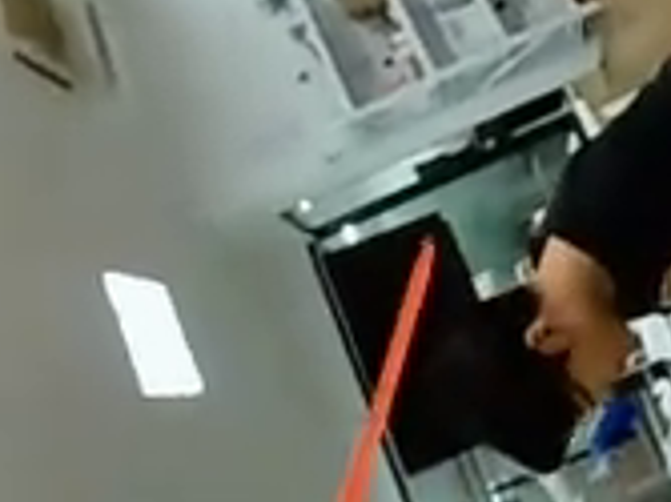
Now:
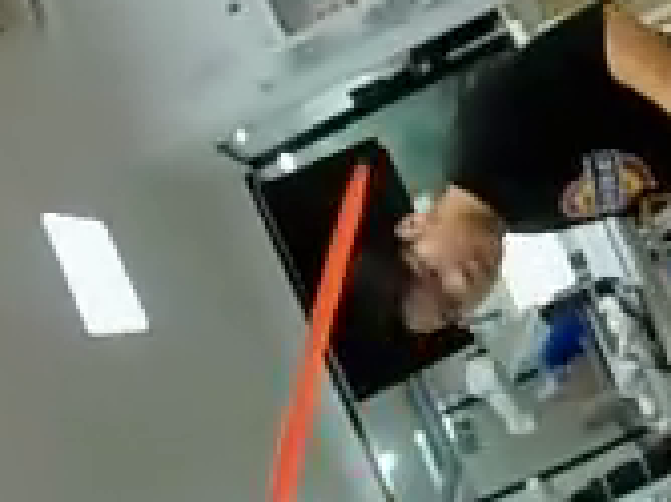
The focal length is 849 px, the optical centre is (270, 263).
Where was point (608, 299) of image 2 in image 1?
[663, 382]
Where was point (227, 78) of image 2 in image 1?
[293, 148]
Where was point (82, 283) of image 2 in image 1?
[139, 343]
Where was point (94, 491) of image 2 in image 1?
out of view
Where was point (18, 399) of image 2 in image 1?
[68, 454]
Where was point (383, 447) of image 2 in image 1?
out of view
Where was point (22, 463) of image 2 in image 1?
out of view
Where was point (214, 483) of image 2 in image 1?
out of view
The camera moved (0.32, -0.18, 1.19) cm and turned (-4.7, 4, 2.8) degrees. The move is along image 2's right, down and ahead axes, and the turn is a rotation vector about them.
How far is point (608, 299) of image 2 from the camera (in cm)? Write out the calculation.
Match in image 1: (663, 382)
Lens distortion: too large to triangulate
Depth: about 169.8 cm
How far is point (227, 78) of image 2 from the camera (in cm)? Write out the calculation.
Match in image 1: (293, 148)
Lens distortion: small
Corrected for the turn = (293, 148) rotated by (4.7, -4, -2.8) degrees = (226, 76)
Shift in y = 76 - 78 = -2 px, too small to triangulate
Depth: about 487.0 cm
